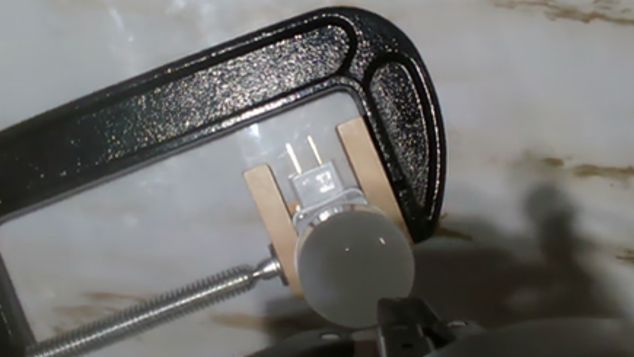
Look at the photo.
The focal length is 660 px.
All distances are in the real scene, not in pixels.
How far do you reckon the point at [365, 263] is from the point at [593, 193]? 18.1 centimetres
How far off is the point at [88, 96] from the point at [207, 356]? 16.0 centimetres
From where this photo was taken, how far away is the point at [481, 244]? 38.1 centimetres
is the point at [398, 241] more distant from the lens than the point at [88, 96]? No
